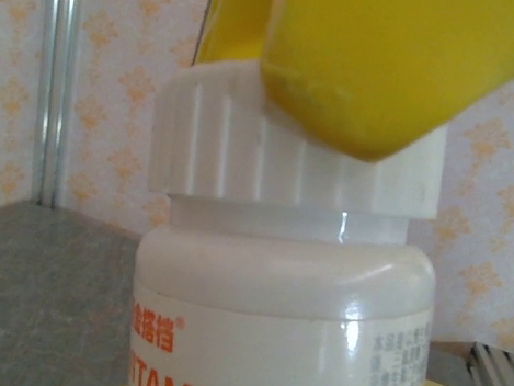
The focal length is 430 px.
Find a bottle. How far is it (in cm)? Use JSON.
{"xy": [284, 294], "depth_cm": 5.1}
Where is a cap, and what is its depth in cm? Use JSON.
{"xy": [224, 145], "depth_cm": 5.3}
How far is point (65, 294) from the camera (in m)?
0.487
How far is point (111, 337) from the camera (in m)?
0.440
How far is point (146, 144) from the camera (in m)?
0.671
